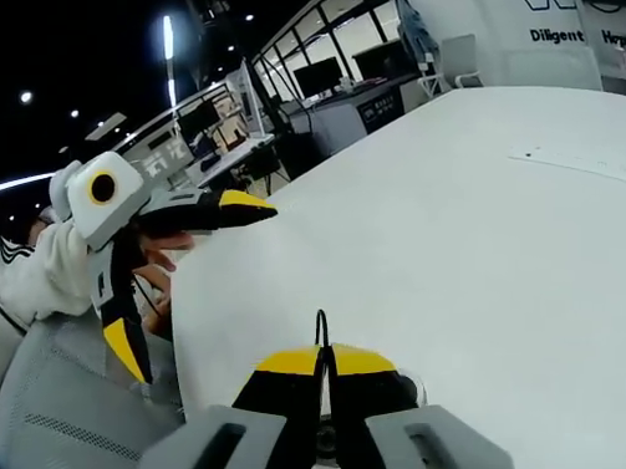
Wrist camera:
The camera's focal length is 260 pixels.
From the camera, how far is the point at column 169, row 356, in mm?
302
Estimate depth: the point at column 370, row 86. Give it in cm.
198.1
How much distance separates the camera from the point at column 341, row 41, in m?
3.325
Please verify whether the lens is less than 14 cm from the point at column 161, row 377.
nope
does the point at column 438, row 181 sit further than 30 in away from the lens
nope
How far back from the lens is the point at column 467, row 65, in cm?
151.1
